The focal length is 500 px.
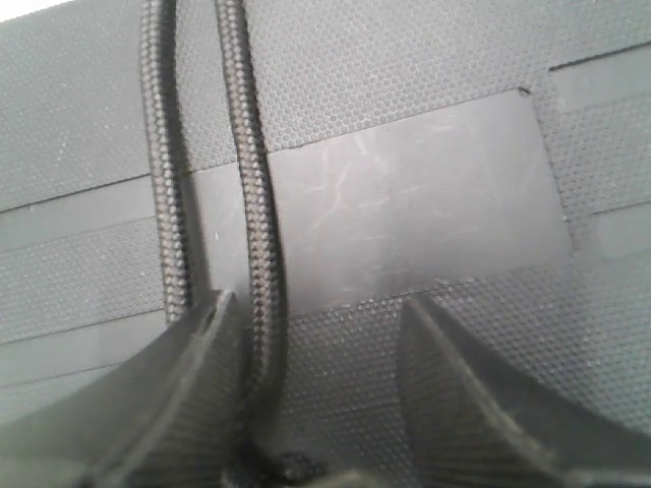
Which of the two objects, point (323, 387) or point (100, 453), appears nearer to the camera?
point (100, 453)

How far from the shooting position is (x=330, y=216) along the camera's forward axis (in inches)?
5.16

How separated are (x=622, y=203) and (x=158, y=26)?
5.03 inches

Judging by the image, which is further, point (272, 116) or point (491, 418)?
point (272, 116)

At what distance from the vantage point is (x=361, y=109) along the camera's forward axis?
0.133m

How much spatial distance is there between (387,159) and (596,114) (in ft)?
0.167

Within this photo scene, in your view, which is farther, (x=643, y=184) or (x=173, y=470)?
(x=643, y=184)

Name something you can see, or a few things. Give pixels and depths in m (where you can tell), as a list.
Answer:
- black case (427, 214): 0.127 m
- black cord (256, 214)

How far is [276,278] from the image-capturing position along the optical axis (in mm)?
131

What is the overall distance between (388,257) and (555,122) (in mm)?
53

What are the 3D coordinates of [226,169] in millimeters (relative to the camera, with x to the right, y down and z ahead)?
(-27, -14, 138)

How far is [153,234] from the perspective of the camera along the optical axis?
0.138 metres

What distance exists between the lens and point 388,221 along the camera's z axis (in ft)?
0.422

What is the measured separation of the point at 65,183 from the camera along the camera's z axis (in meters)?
0.145

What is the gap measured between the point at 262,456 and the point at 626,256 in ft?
0.325

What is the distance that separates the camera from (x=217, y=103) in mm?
140

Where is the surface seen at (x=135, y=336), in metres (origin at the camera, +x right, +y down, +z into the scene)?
(-0.051, 0.031, 0.137)

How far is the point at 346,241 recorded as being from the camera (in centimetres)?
13.0
